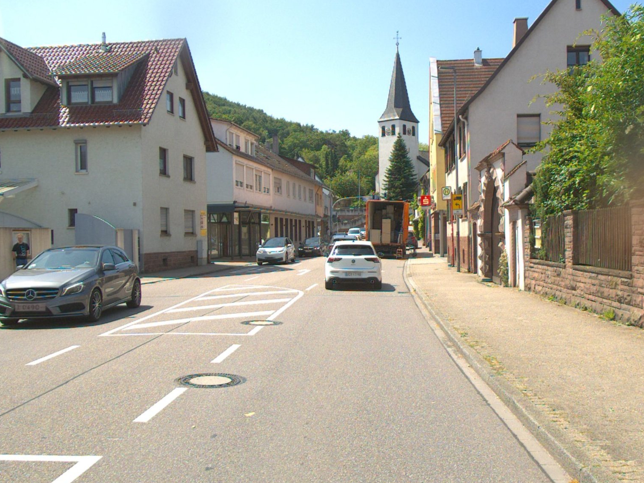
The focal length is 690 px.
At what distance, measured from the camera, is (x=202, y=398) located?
679 centimetres

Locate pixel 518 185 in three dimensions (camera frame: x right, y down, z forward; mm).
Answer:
(5716, -1560, 19752)

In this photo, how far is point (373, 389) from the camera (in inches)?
280

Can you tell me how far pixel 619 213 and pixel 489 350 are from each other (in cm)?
412

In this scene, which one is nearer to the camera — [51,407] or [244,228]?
[51,407]

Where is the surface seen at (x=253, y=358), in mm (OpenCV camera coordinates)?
(-892, 1455, 9043)

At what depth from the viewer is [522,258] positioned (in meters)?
17.9

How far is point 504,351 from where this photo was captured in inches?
347

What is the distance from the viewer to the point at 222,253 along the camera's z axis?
1974 inches

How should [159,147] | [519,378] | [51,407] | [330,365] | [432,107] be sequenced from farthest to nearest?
[432,107] → [159,147] → [330,365] → [519,378] → [51,407]

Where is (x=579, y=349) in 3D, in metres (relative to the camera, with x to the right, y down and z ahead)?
(3.31, 1.33, 8.68)

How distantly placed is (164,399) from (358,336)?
4.89 m

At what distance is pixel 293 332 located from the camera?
11369 mm

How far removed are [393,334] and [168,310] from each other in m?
6.17

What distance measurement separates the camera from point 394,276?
93.1 ft

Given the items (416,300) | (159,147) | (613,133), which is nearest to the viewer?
(613,133)

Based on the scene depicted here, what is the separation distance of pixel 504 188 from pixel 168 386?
612 inches

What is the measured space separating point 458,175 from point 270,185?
2603cm

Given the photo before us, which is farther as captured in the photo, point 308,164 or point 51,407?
point 308,164

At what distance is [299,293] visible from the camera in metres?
19.1

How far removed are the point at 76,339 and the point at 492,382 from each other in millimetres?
6855

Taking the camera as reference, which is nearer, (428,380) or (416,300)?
(428,380)

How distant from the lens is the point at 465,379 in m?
7.60
